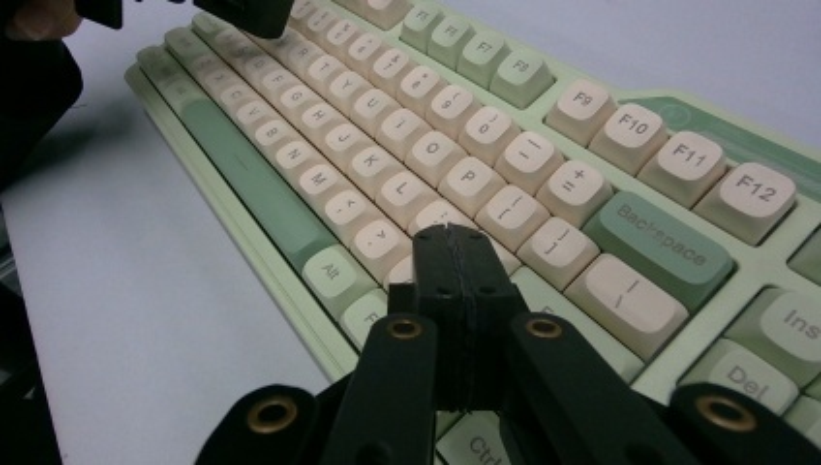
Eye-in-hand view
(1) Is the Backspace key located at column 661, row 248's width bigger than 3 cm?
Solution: No.
